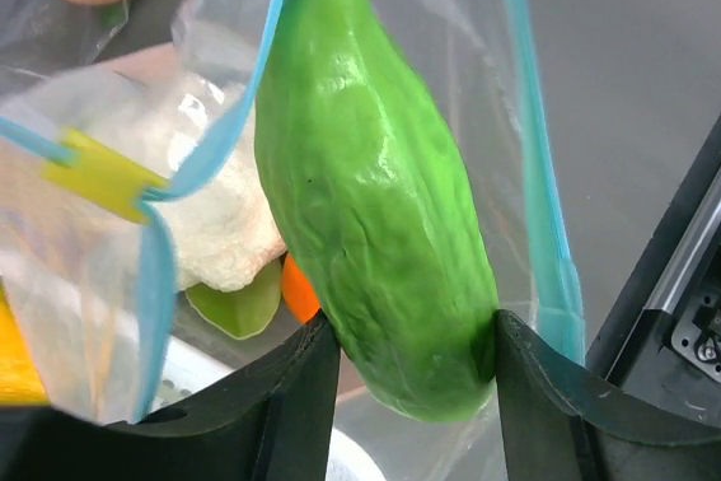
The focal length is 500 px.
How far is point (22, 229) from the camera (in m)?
0.201
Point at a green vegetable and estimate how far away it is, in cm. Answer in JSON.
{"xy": [365, 182], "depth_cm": 10.2}
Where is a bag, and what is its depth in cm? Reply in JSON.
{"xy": [85, 264], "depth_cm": 20.8}
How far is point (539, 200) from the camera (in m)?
0.365
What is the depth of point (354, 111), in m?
0.099
